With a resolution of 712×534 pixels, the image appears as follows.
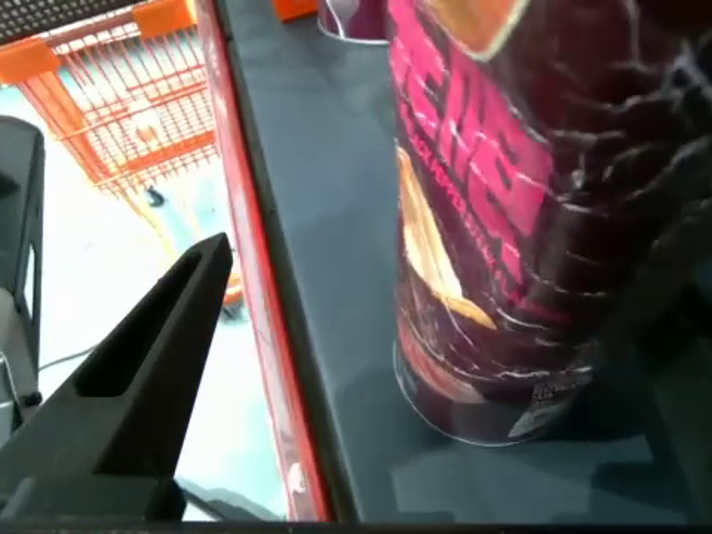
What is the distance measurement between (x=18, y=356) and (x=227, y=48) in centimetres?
25.2

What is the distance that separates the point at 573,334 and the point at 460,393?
0.155ft

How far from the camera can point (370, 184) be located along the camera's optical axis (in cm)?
24.4

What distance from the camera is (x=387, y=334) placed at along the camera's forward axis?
0.654 feet

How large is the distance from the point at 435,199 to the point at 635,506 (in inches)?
5.53

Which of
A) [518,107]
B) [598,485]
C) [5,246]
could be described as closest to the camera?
[518,107]

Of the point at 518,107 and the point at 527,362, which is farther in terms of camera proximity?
the point at 527,362

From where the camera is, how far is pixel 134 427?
0.08m

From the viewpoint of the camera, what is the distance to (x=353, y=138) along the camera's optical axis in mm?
265

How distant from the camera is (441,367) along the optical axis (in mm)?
126

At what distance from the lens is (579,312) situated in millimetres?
83

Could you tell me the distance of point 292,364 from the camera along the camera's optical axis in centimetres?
19.6

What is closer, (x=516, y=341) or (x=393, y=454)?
(x=516, y=341)

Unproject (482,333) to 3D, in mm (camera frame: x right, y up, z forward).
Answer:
(26, -14, 99)

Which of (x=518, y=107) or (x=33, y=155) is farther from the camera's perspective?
(x=33, y=155)

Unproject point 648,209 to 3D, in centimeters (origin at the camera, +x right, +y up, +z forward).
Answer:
(3.9, 0.8, 6.2)

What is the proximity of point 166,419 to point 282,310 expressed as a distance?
12.3 cm

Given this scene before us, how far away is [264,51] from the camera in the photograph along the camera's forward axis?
1.070ft

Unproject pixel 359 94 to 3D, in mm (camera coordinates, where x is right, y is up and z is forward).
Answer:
(3, 103, 288)

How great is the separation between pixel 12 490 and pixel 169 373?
29mm

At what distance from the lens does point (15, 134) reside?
43.9 cm

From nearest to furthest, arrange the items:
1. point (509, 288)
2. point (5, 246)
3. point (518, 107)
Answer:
point (518, 107) < point (509, 288) < point (5, 246)
